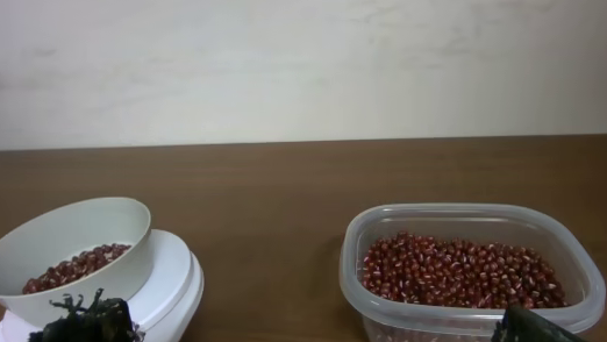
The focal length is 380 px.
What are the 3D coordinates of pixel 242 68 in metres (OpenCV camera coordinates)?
(-0.095, -0.161, 0.603)

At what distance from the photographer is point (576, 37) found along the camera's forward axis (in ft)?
1.664

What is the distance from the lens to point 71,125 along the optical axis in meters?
0.699

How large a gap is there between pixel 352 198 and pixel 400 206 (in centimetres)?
16.1

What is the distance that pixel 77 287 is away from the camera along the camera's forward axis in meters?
0.252

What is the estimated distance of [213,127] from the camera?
657 mm

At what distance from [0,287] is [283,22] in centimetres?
45.7

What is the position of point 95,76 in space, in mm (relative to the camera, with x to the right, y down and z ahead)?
(-347, -159, 649)

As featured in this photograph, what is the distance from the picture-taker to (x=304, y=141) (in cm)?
63.8

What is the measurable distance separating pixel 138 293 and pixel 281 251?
141 mm

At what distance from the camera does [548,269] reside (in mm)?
257

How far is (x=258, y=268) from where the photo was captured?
37.1cm

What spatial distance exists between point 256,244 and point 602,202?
0.388 metres

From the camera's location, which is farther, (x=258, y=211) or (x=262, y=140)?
(x=262, y=140)

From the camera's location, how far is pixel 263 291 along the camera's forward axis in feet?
1.120

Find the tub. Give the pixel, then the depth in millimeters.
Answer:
(468,212), 295 millimeters

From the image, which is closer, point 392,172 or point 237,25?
point 392,172

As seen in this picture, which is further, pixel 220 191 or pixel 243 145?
pixel 243 145
